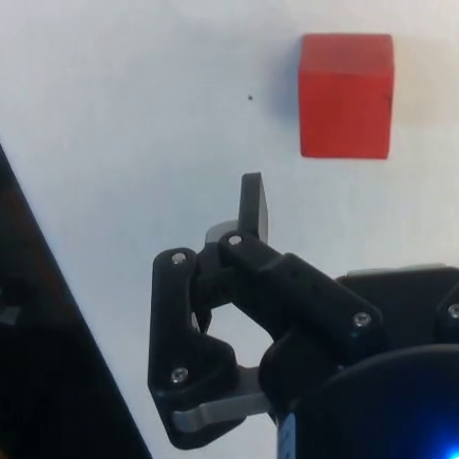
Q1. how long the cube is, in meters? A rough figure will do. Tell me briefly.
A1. The estimated length of the cube is 0.07 metres.

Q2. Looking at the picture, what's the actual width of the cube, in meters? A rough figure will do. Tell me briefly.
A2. The estimated width of the cube is 0.05 metres.

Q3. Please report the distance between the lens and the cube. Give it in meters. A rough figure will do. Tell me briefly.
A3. The cube lies at roughly 0.32 metres from the camera.

